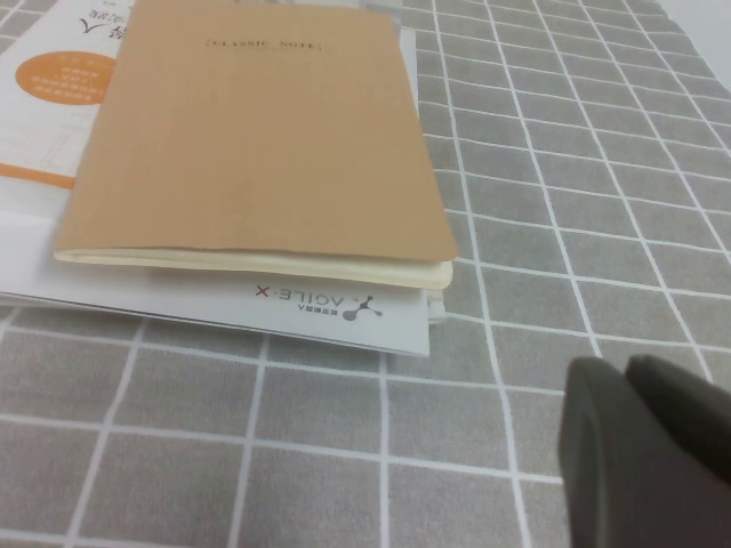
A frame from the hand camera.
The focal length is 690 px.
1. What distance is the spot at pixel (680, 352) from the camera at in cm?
From the look of it, the spot at pixel (680, 352) is 30.8 cm from the camera.
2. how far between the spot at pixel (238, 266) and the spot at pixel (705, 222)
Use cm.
A string stretched from the spot at pixel (238, 266) to the spot at pixel (705, 222) would measure 28.1 cm.
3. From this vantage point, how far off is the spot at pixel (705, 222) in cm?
The distance from the camera to the spot at pixel (705, 222) is 38.9 cm.
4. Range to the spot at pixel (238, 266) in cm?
The photo places the spot at pixel (238, 266) at a depth of 24.0 cm.
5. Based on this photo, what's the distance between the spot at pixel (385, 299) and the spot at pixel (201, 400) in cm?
The distance of the spot at pixel (385, 299) from the spot at pixel (201, 400) is about 7.9 cm.
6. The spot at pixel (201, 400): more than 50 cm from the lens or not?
No
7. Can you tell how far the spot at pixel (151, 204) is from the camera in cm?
The range from the camera to the spot at pixel (151, 204) is 25.1 cm.
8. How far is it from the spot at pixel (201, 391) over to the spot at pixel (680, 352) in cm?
The direct distance between the spot at pixel (201, 391) and the spot at pixel (680, 352) works out to 20.7 cm.
